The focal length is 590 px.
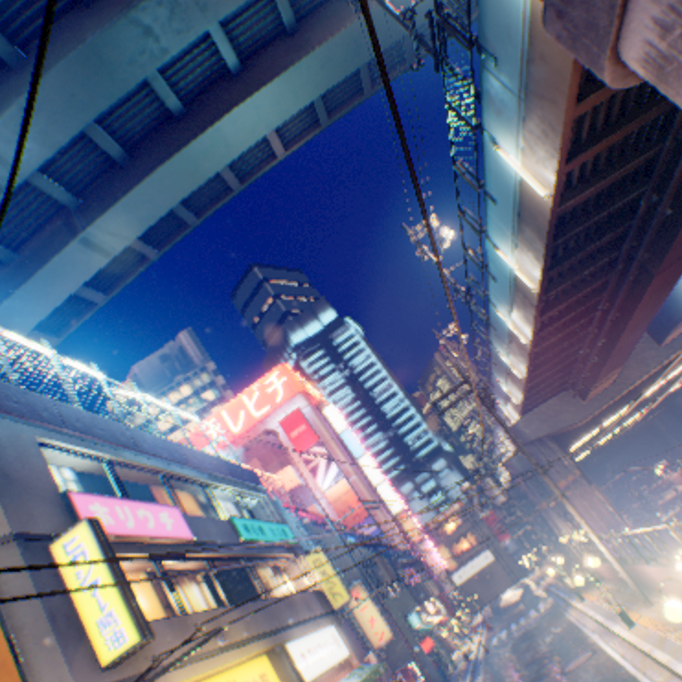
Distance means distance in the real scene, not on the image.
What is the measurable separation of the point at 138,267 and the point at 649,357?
28616 mm

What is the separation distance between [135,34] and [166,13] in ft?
3.96

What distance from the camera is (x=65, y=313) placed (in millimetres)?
30108

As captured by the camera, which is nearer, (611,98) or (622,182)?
(611,98)

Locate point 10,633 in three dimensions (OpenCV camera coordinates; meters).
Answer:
(-5.16, 4.60, 9.07)

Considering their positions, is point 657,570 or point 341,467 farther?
point 341,467

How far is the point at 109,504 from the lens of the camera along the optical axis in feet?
43.8

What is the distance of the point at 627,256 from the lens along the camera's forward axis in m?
19.3

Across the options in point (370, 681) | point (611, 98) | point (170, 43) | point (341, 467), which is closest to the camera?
point (611, 98)

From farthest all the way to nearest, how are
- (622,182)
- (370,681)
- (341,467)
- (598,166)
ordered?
(341,467) > (370,681) > (622,182) > (598,166)

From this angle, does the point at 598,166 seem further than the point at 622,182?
No

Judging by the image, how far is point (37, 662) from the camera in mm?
9094

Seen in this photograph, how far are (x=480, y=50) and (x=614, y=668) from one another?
50.6ft

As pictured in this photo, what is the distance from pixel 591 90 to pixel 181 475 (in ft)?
50.3

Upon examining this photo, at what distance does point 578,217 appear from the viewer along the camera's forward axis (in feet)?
52.2

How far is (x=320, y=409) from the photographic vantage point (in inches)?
2553

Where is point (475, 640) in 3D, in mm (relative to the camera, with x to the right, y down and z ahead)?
(9784, 21859, 40724)

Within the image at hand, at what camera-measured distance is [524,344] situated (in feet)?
74.3

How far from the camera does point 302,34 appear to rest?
81.8 feet

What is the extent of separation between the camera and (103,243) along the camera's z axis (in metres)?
25.8

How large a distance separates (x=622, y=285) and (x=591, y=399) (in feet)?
50.0

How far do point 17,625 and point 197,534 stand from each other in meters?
7.48

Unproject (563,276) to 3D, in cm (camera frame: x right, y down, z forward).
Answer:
(729, -202, 1913)
